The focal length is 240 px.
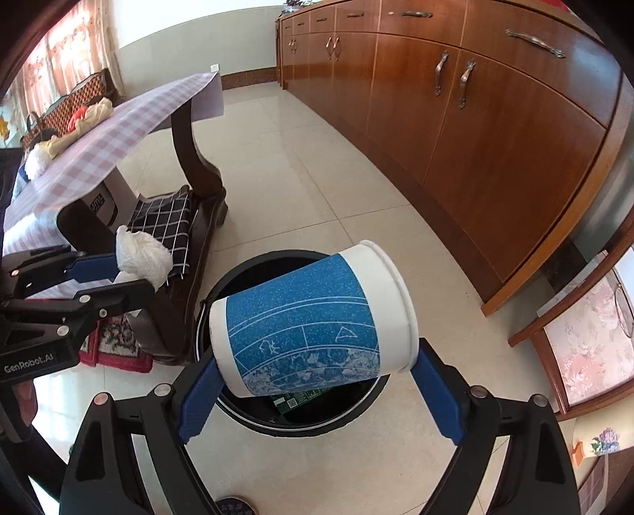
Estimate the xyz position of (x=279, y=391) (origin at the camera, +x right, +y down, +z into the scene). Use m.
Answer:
(-0.018, 0.054, 0.101)

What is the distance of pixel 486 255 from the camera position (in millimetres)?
518

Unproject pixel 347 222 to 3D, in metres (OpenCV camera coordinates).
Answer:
(0.084, -0.156, 0.726)

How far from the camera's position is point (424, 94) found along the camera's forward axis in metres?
0.497

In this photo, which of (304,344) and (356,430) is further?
(356,430)

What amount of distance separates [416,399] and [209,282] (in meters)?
0.575

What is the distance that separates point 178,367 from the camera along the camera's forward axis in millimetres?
460

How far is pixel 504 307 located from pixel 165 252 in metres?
0.784

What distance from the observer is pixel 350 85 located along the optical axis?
0.817 m

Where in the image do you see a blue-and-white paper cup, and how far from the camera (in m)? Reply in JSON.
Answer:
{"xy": [313, 321], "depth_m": 0.094}

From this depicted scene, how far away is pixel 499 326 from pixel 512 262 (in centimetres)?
20.1

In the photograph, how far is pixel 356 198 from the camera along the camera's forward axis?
0.794m

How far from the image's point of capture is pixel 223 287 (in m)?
0.308

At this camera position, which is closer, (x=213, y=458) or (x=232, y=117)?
(x=213, y=458)

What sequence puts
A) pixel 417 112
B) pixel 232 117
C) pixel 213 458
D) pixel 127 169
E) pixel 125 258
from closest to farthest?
pixel 125 258, pixel 213 458, pixel 417 112, pixel 127 169, pixel 232 117

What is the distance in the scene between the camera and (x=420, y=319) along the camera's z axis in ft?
1.796

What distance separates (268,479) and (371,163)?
43.00 inches

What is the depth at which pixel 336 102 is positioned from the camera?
99.6 centimetres
